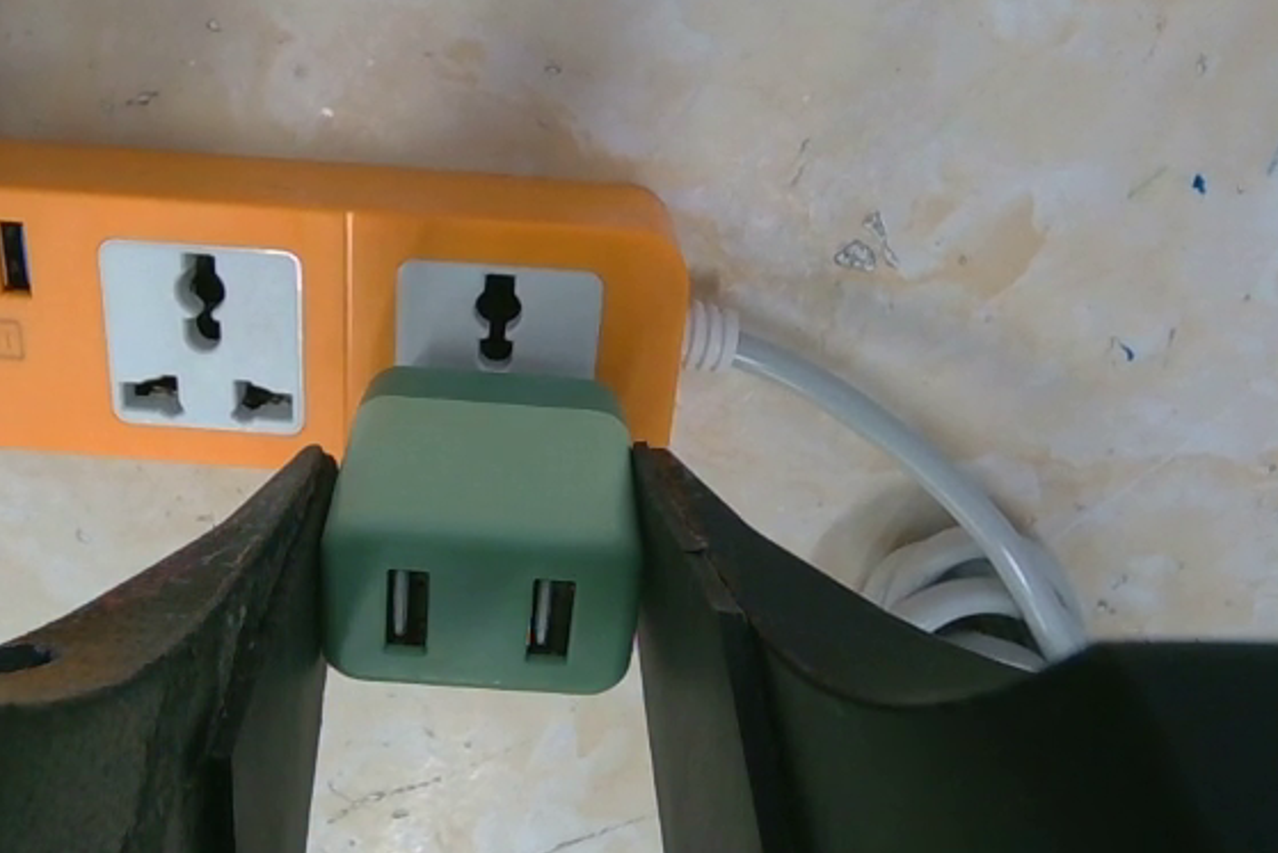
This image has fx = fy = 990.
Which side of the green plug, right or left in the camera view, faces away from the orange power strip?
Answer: Right
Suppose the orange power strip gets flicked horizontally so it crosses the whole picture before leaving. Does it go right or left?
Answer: Right
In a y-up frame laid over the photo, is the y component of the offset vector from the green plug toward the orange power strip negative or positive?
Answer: Positive
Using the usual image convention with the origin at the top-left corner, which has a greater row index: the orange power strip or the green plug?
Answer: The green plug
